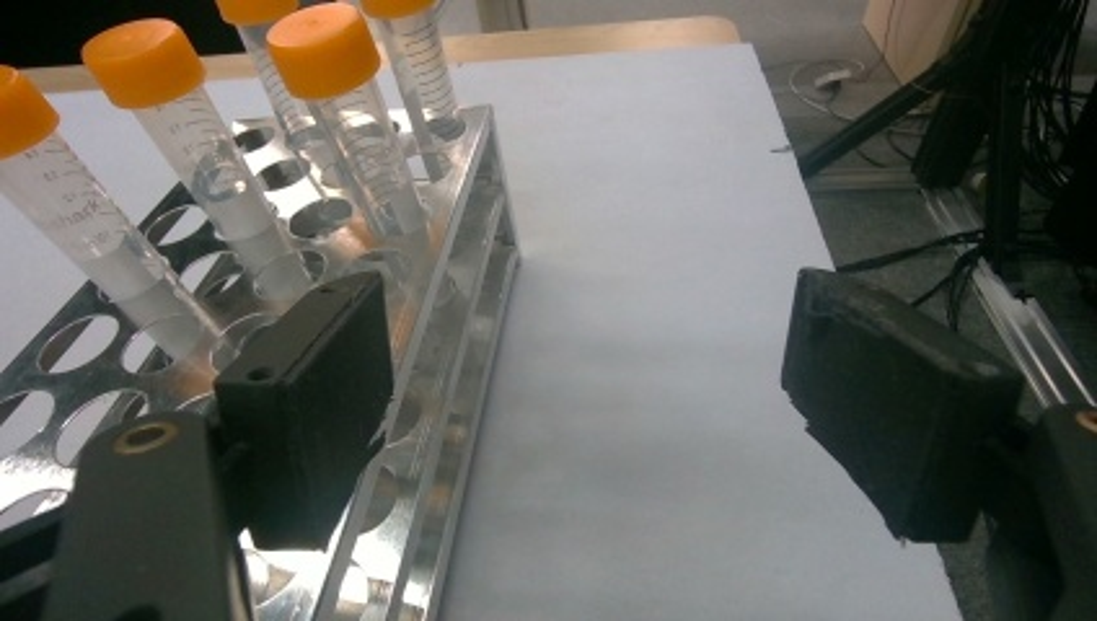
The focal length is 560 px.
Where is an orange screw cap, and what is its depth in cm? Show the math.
Pixel: (322, 45)
Endpoints: (280, 73), (368, 29)
Span in pixels = √((368 - 280)² + (73 - 29)²) = 98 px
Real span ≈ 2.0 cm
Distance from the camera = focal length · real span / span in pixels = 560 · 2.0 / 98 = 11.4 cm
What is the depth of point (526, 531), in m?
0.171
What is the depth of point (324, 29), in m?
0.113
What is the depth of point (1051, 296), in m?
1.083
